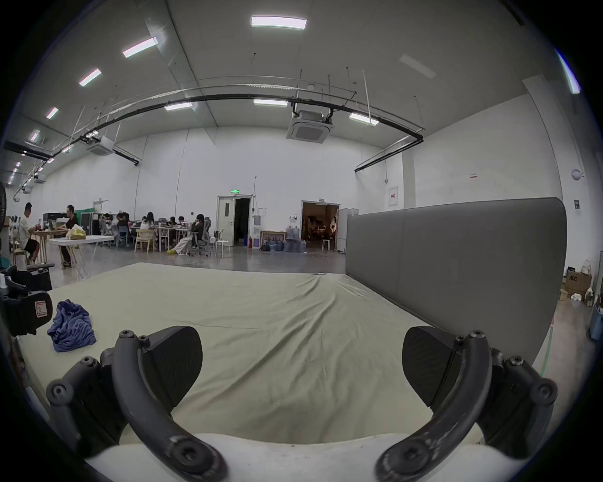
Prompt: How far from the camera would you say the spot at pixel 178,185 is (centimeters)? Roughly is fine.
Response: about 625 cm

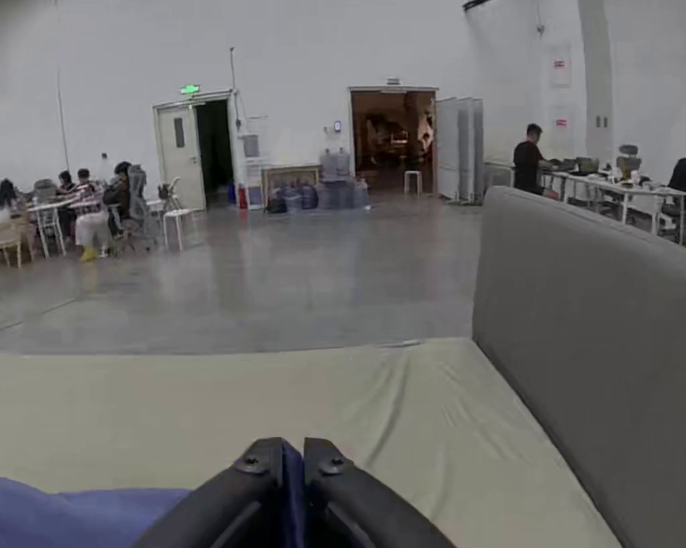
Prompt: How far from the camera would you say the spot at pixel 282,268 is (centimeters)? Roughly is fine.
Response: about 365 cm

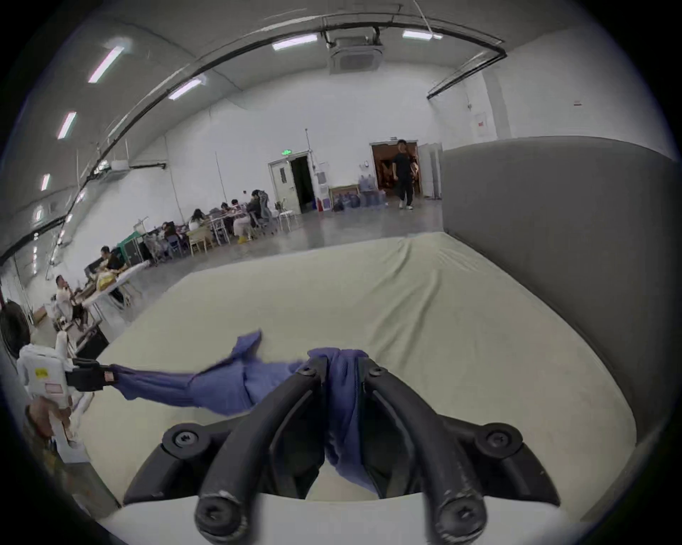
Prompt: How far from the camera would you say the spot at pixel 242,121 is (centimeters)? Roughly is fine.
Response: about 524 cm

